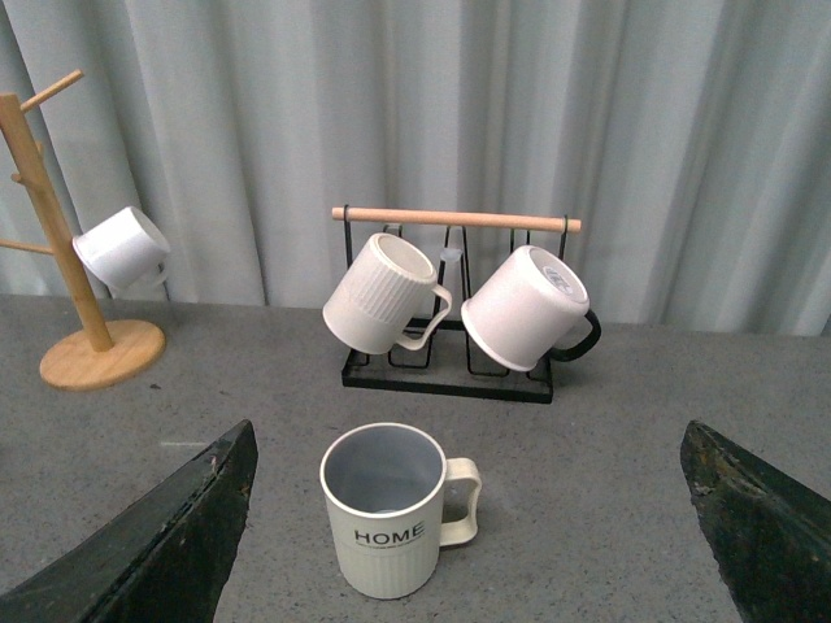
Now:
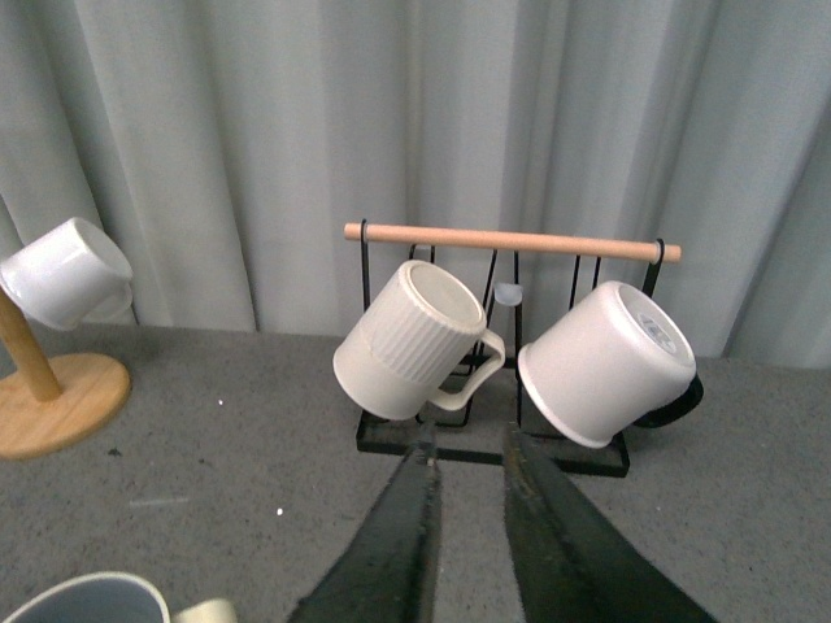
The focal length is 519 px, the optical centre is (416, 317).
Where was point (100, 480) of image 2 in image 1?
[145, 404]
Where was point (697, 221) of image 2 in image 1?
[618, 210]
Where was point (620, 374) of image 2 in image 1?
[528, 309]
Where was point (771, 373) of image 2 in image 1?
[686, 335]
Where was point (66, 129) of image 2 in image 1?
[121, 142]
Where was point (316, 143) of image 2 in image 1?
[312, 150]
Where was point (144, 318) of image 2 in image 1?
[175, 296]
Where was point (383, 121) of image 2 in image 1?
[364, 133]
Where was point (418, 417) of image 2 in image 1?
[390, 359]
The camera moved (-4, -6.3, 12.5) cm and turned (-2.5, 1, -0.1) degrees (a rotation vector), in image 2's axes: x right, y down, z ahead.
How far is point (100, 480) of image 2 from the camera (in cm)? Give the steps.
In image 1: (145, 404)
Lens distortion: small
Without the rotation = (145, 404) rotated by (2.5, -1, 0.1) degrees = (135, 381)
Disparity in y = 381 - 480 = -99 px
Pixels from centre = 381 - 317 = 64 px
Depth = (focal length × move down - pixels from centre × move ahead) / disparity = (519 × (-6.3) - 64 × 12.5) / (-99) = (-3269.7 - 800) / (-99) = -4069.7 / (-99) = 41.1 cm
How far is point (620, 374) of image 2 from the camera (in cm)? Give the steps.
In image 1: (528, 309)
Lens distortion: small
Without the rotation = (528, 309) rotated by (2.5, -1, 0.1) degrees = (519, 287)
Disparity in x = 519 - 620 = -101 px
Pixels from centre = 519 - 416 = 103 px
Depth = (focal length × move right - pixels from centre × move ahead) / disparity = (519 × (-4) - 103 × 12.5) / (-101) = (-2076 - 1287.5) / (-101) = -3363.5 / (-101) = 33.3 cm
